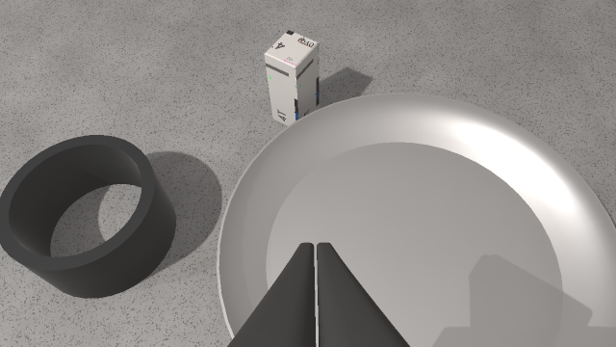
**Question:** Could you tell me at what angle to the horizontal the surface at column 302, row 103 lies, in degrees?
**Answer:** 90

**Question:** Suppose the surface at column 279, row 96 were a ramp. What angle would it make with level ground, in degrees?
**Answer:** 90

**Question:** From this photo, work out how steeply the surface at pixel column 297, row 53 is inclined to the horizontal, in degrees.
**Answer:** 0

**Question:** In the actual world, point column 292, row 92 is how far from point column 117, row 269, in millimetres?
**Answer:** 158

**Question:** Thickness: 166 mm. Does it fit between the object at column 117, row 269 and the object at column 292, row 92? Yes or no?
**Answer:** No

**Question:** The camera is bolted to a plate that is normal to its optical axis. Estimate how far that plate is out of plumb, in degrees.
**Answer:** 57

